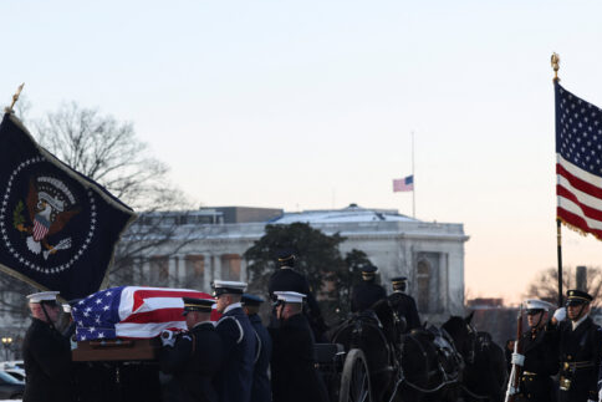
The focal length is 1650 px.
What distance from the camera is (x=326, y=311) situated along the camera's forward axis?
76994mm

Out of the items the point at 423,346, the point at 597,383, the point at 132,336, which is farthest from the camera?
the point at 423,346

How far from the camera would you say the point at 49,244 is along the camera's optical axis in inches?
614

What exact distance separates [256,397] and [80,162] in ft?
145

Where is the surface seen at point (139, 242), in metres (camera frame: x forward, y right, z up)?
(58.53, -5.73, -1.46)

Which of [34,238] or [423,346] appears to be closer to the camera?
[34,238]

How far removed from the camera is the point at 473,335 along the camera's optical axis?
23060mm

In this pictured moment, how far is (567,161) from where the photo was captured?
18583 mm

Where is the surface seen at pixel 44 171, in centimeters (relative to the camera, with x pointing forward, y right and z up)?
(1574, -246, 29)

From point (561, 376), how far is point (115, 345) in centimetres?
464

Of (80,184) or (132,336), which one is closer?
(132,336)

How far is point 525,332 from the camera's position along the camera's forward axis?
1610 cm

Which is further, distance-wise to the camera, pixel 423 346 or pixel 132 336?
pixel 423 346

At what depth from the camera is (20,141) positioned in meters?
15.5

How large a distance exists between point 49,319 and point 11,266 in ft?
8.59

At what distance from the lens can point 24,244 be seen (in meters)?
15.4

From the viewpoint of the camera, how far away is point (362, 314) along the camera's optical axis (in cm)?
1779

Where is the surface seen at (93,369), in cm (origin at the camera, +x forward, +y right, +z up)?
(1326, -167, -136)

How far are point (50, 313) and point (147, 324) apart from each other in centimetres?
80

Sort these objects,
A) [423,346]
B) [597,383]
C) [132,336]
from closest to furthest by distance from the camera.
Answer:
[132,336] < [597,383] < [423,346]

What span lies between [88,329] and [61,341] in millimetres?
413

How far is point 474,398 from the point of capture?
23.5 metres

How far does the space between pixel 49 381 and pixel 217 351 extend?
4.34 ft
